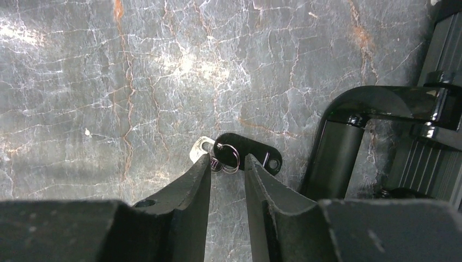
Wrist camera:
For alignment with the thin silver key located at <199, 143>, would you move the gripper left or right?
left
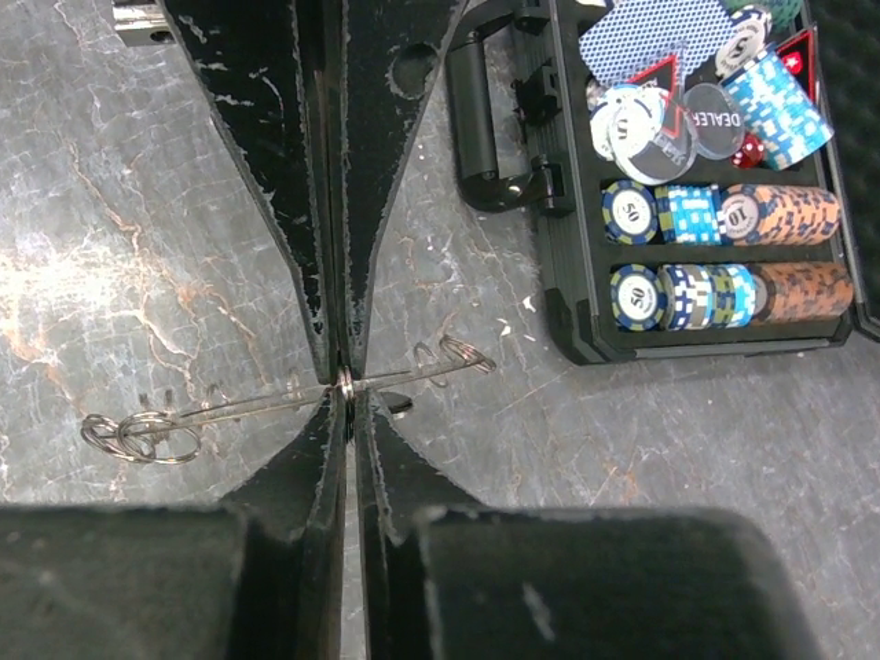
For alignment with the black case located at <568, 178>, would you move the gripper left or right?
right
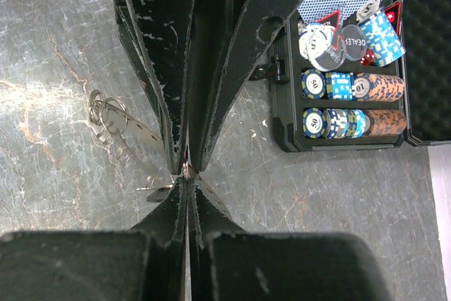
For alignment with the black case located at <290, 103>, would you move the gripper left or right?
right
